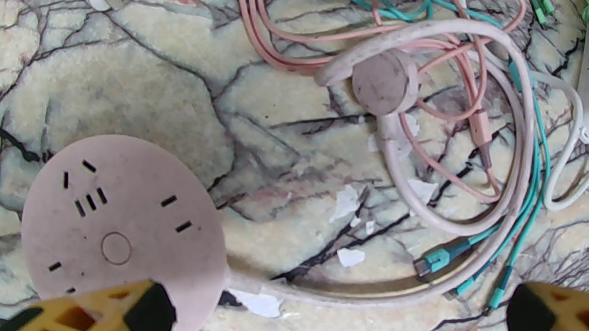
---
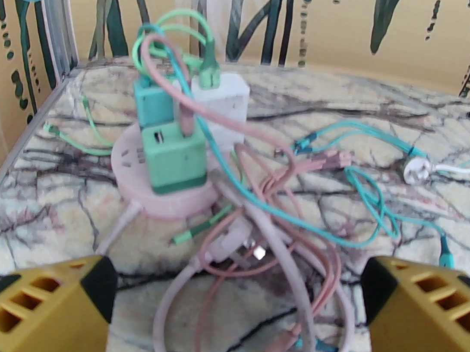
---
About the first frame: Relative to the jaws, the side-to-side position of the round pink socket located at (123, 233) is 3.1 inches left.
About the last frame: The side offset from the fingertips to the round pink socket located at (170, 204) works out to 1.7 inches left.
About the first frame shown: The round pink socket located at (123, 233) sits 5.1 inches from the camera.
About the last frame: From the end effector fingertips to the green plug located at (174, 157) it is 4.0 inches.
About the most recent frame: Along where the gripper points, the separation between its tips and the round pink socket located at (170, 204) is 3.9 inches.
